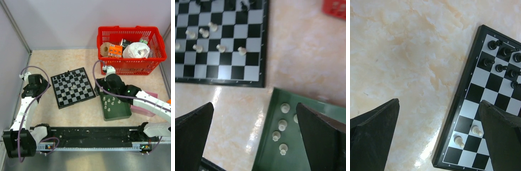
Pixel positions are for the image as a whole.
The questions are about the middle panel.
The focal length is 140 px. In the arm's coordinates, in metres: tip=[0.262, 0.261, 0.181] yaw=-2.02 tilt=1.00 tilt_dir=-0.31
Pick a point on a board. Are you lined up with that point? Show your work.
Board: pixel (226, 71)
Where the gripper would land, going straight down: (269, 104)
Error right in the picture: about -0.101 m
Error up in the picture: about 0.073 m
Picture right, in the arm's axes = (cos(yaw), sin(yaw)) = (cos(-2.02), sin(-2.02)) = (-0.434, -0.901)
Picture up, in the arm's axes = (-sin(yaw), cos(yaw)) = (0.901, -0.434)
Move = error right * picture right + error up * picture up = -0.101 * (-0.434, -0.901) + 0.073 * (0.901, -0.434) = (0.110, 0.059) m
Goal = tip + move = (0.262, 0.261) + (0.110, 0.059) = (0.372, 0.320) m
Length of the move = sqrt(0.110^2 + 0.059^2) = 0.125 m
Lined up (within 0.02 m)? 0.125 >= 0.02, so no
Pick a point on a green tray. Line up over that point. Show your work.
Green tray: pixel (267, 135)
Where the gripper would land, going straight down: (269, 104)
Error right in the picture: about -0.010 m
Error up in the picture: about -0.070 m
Picture right, in the arm's axes = (cos(yaw), sin(yaw)) = (cos(-2.02), sin(-2.02)) = (-0.434, -0.901)
Picture up, in the arm's axes = (-sin(yaw), cos(yaw)) = (0.901, -0.434)
Move = error right * picture right + error up * picture up = -0.010 * (-0.434, -0.901) + (-0.070) * (0.901, -0.434) = (-0.059, 0.039) m
Goal = tip + move = (0.262, 0.261) + (-0.059, 0.039) = (0.203, 0.300) m
Length of the move = sqrt((-0.059)^2 + 0.039^2) = 0.071 m
Already lined up (within 0.02 m)? 0.071 >= 0.02, so no
